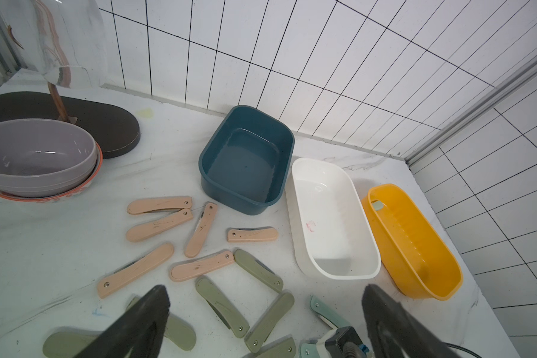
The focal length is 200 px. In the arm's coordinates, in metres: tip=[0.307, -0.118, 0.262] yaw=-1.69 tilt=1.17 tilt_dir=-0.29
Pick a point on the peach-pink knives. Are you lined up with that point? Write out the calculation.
Peach-pink knives: pixel (202, 233)
Spot straight below the gripper: (193, 329)
Gap right in the picture ≈ -0.011 m (as if seen from straight overhead; perspective puts the point's pixel right of the landing spot)
Gap up in the picture ≈ 0.126 m
Picture right, in the arm's axes = (cos(yaw), sin(yaw)) = (cos(-1.69), sin(-1.69)) = (-0.119, -0.993)
Picture up, in the arm's axes = (-sin(yaw), cos(yaw)) = (0.993, -0.119)
Move = gap right · picture right + gap up · picture up = -0.011 · (-0.119, -0.993) + 0.126 · (0.993, -0.119) = (0.126, -0.004) m
Goal = tip + move = (0.307, -0.118) + (0.126, -0.004) = (0.433, -0.122) m
Distance to move = √(0.126² + (-0.004)²) = 0.126 m
Lined up (within 0.02 m)? 0.126 ≥ 0.02, so no
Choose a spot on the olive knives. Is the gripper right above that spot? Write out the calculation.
Olive knives: pixel (221, 305)
Spot straight below the gripper: (193, 329)
Gap right in the picture ≈ 0.035 m
Gap up in the picture ≈ 0.029 m
Picture right, in the arm's axes = (cos(yaw), sin(yaw)) = (cos(-1.69), sin(-1.69)) = (-0.119, -0.993)
Picture up, in the arm's axes = (-sin(yaw), cos(yaw)) = (0.993, -0.119)
Move = gap right · picture right + gap up · picture up = 0.035 · (-0.119, -0.993) + 0.029 · (0.993, -0.119) = (0.025, -0.038) m
Goal = tip + move = (0.307, -0.118) + (0.025, -0.038) = (0.332, -0.156) m
Distance to move = √(0.025² + (-0.038)²) = 0.045 m
Lined up (within 0.02 m)? 0.045 ≥ 0.02, so no
